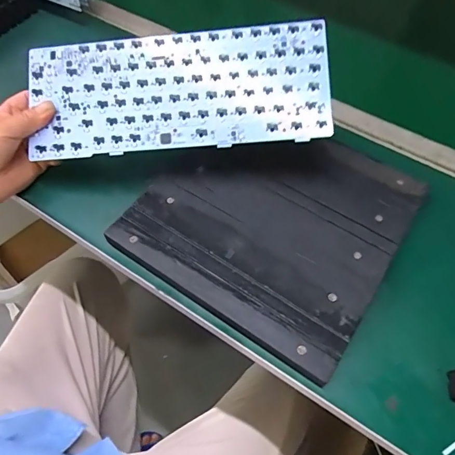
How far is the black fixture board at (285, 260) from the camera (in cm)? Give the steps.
Edges: (150, 183), (371, 301)
Physical size ≈ 25.7 cm
Size in pixels = √((371 − 150)² + (301 − 183)²) = 251 px
Focal length ≈ 400 px
Depth = focal length × physical size / size in pixels = 400 × 25.7 / 251 = 41.0 cm
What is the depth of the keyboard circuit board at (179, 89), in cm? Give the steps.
Edges: (29, 101), (330, 79)
Physical size ≈ 30.8 cm
Size in pixels = √((330 − 29)² + (101 − 79)²) = 302 px
Depth = focal length × physical size / size in pixels = 400 × 30.8 / 302 = 40.8 cm
